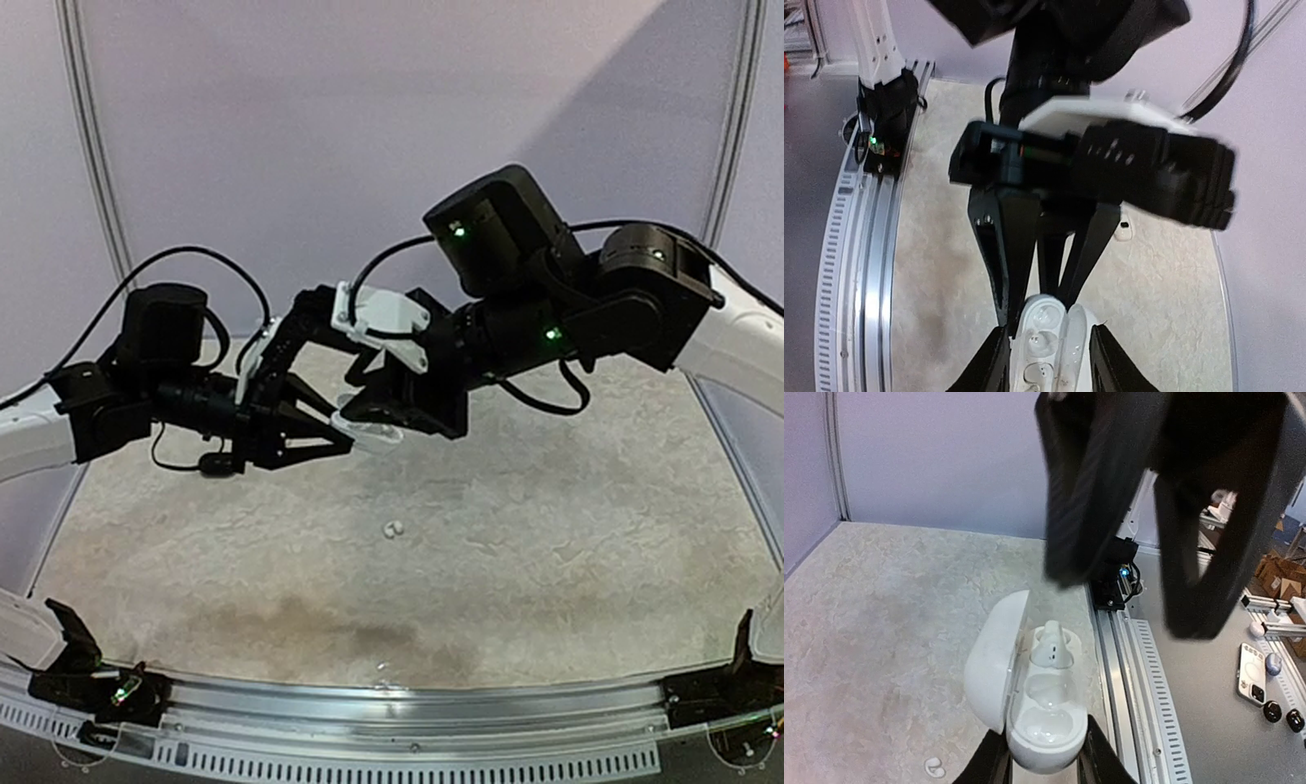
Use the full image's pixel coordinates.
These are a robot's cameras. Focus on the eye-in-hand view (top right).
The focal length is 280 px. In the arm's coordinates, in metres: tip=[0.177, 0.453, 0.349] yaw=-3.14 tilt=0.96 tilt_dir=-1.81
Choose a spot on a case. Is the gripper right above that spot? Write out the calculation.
Case: pixel (1043, 340)
Going straight down, the gripper lands at: (1025, 336)
Gap right in the picture ≈ 0.009 m
Gap up in the picture ≈ -0.002 m
Picture right, in the arm's axes = (cos(yaw), sin(yaw)) = (cos(-3.14), sin(-3.14)) = (-1.000, -0.002)
Picture up, in the arm's axes = (-sin(yaw), cos(yaw)) = (0.002, -1.000)
Move = gap right · picture right + gap up · picture up = 0.009 · (-1.000, -0.002) + (-0.002) · (0.002, -1.000) = (-0.009, 0.002) m
Goal = tip + move = (0.177, 0.453) + (-0.009, 0.002) = (0.168, 0.455) m
Length of the move = √((-0.009)² + 0.002²) = 0.009 m
Lined up (within 0.02 m)? 0.009 < 0.02, so yes
